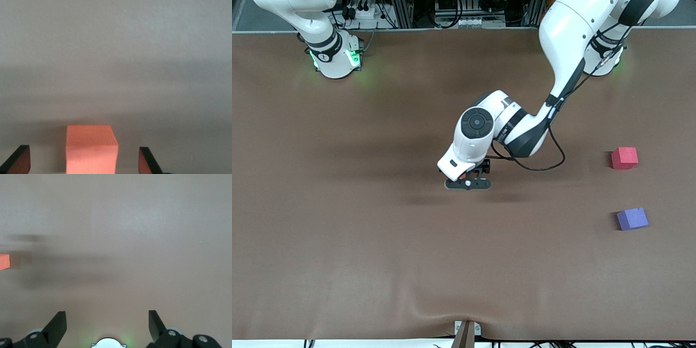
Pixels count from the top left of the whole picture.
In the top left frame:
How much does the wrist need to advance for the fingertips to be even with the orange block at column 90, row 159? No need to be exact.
For the fingertips to be even with the orange block at column 90, row 159, the arm must advance 0.04 m.
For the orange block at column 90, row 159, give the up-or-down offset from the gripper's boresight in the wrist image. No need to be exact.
In the eye-in-hand camera, the up/down gap between the gripper's aim and the orange block at column 90, row 159 is 0.02 m down.
